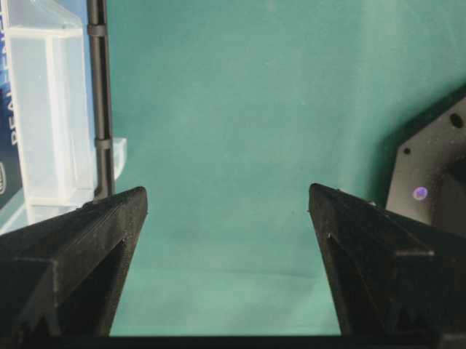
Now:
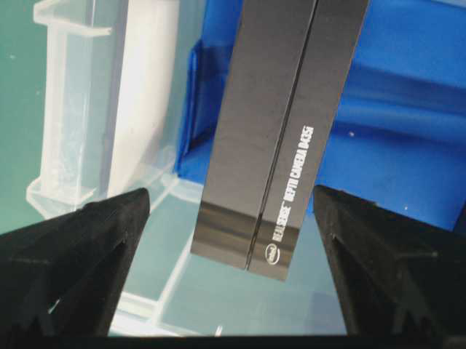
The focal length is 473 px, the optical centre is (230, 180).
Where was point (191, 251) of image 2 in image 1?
out of view
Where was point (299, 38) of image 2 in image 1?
out of view
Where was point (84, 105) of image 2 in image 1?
out of view
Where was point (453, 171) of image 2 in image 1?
out of view
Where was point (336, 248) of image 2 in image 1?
on the gripper
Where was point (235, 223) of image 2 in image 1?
out of view
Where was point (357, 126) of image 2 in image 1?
out of view
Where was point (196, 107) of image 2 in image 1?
out of view
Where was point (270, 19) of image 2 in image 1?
out of view
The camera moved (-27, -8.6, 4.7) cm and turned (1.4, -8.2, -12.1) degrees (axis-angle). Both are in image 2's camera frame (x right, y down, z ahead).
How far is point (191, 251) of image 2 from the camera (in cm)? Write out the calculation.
In image 1: out of view, so can't triangulate
Depth: about 25.1 cm
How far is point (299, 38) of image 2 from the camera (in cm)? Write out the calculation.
In image 1: out of view, so can't triangulate
Depth: about 20.4 cm
